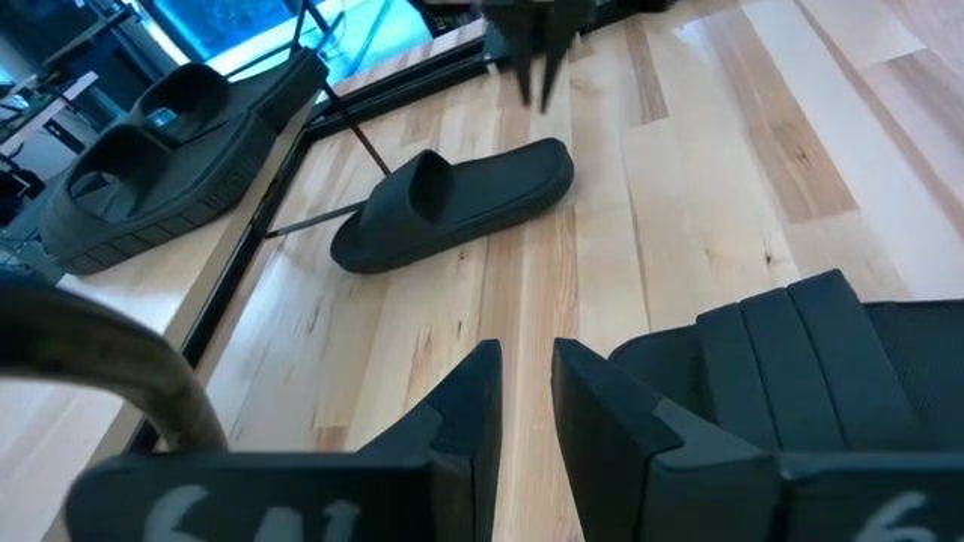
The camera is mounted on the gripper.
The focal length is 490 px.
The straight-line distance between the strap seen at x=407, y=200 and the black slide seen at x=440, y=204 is 37 mm.
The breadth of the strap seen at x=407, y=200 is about 102 mm.
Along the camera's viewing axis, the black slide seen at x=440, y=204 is 450 mm out.
